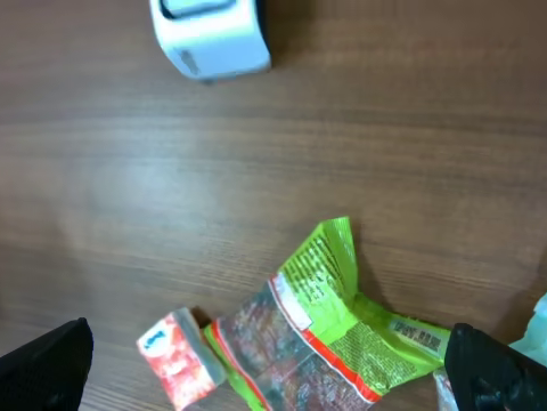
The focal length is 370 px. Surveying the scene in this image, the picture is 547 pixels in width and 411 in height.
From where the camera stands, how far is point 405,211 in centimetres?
30.0

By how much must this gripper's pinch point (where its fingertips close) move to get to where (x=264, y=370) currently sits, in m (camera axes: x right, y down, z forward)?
(-0.005, 0.094, 0.194)

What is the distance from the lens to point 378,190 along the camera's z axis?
12.10 inches

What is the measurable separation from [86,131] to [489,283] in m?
0.408

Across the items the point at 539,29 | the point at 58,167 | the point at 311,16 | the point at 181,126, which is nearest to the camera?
the point at 539,29

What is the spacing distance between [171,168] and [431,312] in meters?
0.264

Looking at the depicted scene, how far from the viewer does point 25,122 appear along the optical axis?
1.381 feet

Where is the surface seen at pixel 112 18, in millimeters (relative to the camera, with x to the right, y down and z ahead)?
(-177, -204, 399)

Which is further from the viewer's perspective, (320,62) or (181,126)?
(181,126)

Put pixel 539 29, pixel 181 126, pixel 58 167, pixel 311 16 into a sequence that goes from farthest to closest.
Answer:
pixel 58 167
pixel 181 126
pixel 311 16
pixel 539 29

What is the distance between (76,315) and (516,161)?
0.427 metres

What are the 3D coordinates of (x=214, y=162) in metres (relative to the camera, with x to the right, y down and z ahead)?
(-0.056, -0.040, 0.350)

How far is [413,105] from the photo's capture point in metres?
0.306

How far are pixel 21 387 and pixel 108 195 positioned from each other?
0.338 meters

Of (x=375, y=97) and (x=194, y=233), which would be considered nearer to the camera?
(x=375, y=97)

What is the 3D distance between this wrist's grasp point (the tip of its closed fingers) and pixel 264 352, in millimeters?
208

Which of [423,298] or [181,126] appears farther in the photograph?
[181,126]

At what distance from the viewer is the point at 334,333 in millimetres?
263

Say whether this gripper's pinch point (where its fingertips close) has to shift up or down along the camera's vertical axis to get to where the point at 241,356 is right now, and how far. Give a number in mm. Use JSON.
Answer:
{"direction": "down", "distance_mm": 88}

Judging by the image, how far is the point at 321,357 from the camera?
0.888ft

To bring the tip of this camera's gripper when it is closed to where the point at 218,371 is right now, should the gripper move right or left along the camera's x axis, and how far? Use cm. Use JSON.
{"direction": "left", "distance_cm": 4.5}

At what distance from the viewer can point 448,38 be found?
303mm

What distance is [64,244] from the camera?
1.282 feet

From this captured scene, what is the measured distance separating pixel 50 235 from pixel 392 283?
0.353 metres

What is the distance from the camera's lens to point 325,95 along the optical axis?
327 millimetres

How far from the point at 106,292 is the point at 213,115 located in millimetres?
207

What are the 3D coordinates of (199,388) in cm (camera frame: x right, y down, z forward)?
(-6.1, 15.1, 30.4)
